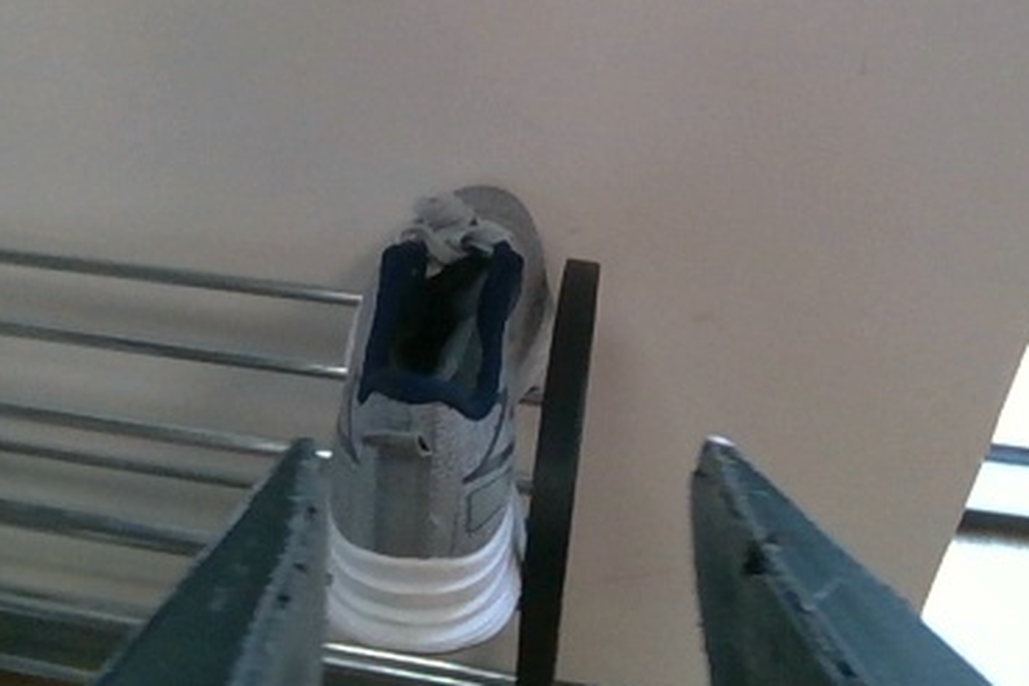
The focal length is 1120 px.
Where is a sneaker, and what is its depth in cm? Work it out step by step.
Pixel: (447, 341)
Endpoints: (343, 407), (515, 426)
Size in pixels = √((515 − 343)² + (426 − 407)²) = 173 px
Real size ≈ 7.1 cm
Distance = focal length × real size / size in pixels = 1120 × 7.1 / 173 = 46.0 cm
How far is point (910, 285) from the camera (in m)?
0.593
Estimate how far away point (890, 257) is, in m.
0.586
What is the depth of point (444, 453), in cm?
42.8
